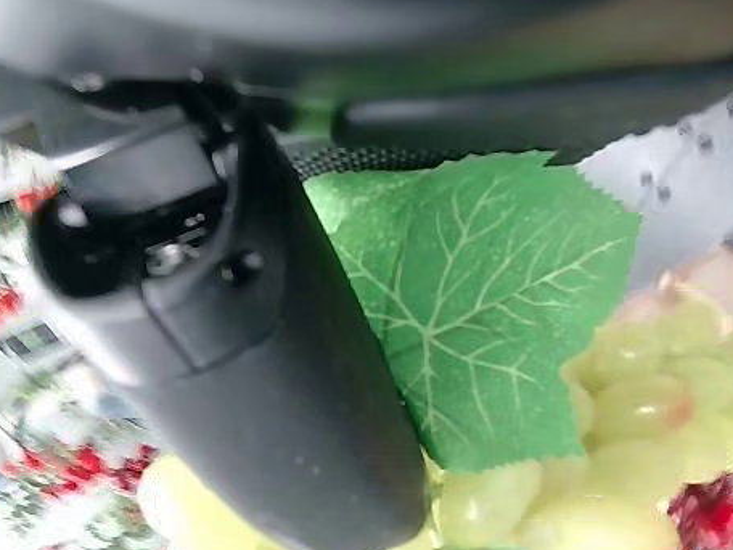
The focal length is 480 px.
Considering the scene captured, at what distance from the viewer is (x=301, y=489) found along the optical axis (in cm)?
6.6

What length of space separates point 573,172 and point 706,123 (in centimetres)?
36.9

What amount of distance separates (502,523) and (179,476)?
0.063 metres

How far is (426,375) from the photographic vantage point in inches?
3.11

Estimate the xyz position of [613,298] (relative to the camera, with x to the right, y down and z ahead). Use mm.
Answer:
(41, 4, 81)

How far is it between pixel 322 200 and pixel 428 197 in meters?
0.017

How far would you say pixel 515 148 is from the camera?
0.239 feet

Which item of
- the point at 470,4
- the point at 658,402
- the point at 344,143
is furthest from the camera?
the point at 658,402

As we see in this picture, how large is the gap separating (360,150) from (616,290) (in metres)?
0.048

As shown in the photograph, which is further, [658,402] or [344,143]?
[658,402]

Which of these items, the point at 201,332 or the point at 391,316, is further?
the point at 391,316

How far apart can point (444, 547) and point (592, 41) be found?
0.282ft

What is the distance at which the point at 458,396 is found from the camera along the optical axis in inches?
3.11

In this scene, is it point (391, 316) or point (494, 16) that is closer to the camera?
point (494, 16)

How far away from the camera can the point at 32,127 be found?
52mm

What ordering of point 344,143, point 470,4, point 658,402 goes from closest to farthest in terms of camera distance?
point 470,4, point 344,143, point 658,402

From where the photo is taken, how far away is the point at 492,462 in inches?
3.10

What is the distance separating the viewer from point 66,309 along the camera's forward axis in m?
0.050

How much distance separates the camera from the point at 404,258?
79mm

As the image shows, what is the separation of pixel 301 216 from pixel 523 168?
0.134ft

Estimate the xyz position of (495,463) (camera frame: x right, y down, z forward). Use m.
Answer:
(0.022, 0.032, 0.079)

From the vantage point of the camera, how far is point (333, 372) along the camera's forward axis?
0.200 ft

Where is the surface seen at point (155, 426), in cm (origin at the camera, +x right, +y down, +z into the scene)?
(-2.7, 1.9, 6.0)
